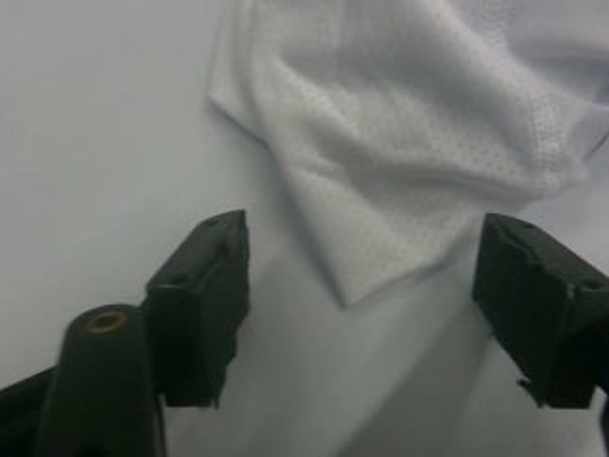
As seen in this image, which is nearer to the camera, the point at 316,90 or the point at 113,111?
the point at 316,90

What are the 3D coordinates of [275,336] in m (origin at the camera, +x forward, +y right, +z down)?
(0.099, -0.007, 0.026)

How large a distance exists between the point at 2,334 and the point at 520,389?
124 mm

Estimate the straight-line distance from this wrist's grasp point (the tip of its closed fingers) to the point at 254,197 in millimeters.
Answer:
34

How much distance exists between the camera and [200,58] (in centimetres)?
14.5

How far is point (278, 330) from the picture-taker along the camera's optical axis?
0.10 metres

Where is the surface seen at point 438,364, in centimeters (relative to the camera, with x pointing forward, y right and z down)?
(9.3, 3.1, 3.1)

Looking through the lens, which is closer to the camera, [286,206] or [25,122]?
[286,206]

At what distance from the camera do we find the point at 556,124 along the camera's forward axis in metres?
0.08

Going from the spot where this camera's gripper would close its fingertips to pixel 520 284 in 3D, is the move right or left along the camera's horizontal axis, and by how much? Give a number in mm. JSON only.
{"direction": "right", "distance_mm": 22}

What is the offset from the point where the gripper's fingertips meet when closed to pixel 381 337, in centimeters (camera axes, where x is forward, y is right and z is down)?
(-1.5, 0.2, 1.9)

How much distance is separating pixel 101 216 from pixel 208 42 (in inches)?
2.87

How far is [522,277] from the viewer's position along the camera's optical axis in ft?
0.23

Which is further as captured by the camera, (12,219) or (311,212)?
(12,219)

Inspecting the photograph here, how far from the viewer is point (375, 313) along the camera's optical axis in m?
0.10

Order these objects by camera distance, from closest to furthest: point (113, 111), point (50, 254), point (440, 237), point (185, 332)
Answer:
point (185, 332), point (440, 237), point (50, 254), point (113, 111)

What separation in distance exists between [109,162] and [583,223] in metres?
0.14

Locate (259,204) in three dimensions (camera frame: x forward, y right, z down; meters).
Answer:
(0.115, -0.012, -0.007)

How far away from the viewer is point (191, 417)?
0.09 m

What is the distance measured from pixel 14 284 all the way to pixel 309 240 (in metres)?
0.08

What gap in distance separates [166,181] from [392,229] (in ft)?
0.23

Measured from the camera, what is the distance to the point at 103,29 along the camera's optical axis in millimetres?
156

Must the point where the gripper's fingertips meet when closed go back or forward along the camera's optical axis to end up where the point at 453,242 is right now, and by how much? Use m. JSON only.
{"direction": "back", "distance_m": 0.023}

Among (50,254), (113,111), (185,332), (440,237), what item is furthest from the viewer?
(113,111)

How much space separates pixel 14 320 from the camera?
105 millimetres

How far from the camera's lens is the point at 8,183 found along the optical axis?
0.13 m

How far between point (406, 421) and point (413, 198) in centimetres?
4.9
